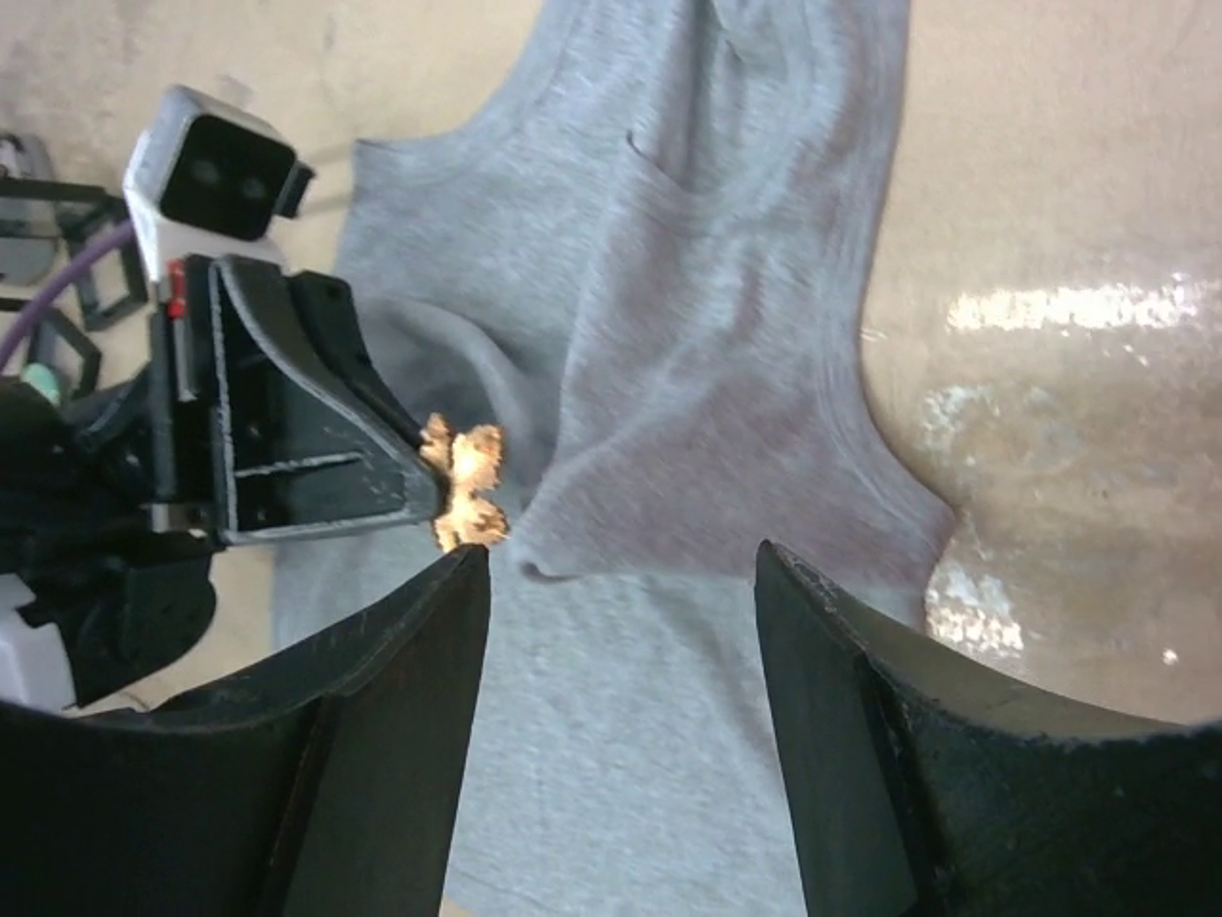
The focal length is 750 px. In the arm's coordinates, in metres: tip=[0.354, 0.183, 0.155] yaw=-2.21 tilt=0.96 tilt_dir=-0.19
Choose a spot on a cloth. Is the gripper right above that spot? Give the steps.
Cloth: at (617, 268)
Spot straight below the gripper: (805, 510)
Offset right in the picture: about -0.067 m
Offset up in the picture: about 0.085 m
Picture right, in the arm's axes = (cos(yaw), sin(yaw)) = (cos(-2.21), sin(-2.21)) = (-0.597, -0.803)
Picture up, in the arm's axes = (-sin(yaw), cos(yaw)) = (0.803, -0.597)
Move = offset right * picture right + offset up * picture up = -0.067 * (-0.597, -0.803) + 0.085 * (0.803, -0.597) = (0.108, 0.003) m
Goal = tip + move = (0.354, 0.183) + (0.108, 0.003) = (0.462, 0.186) m
Length of the move = sqrt(0.108^2 + 0.003^2) = 0.108 m
Lined up (within 0.02 m)? 0.108 >= 0.02, so no
